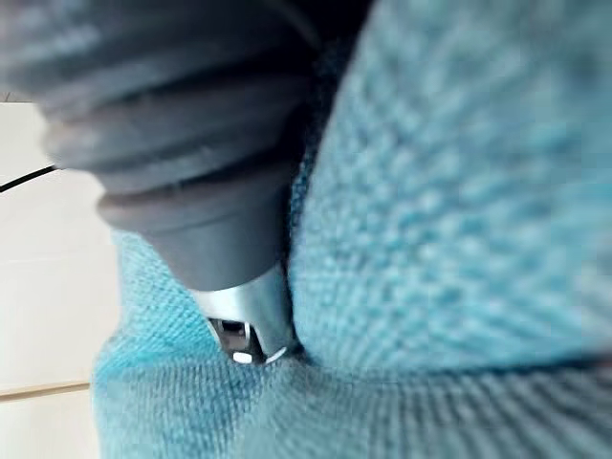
> what depth is point x=337, y=103 at
Report lengths in inches. Round it. Digits only.
2
> what depth is point x=319, y=377 at
Report lengths in inches. Round it. Digits only.
3
> what depth is point x=264, y=379 at
Report lengths in inches. Round it. Digits only.
3
> Point x=305, y=441 from point x=264, y=379, distance, in inches? Round it. Digits only.
1
> Measure how far point x=337, y=103 and point x=355, y=325 are from each other. Report lengths in inches. Round it. Digits only.
2
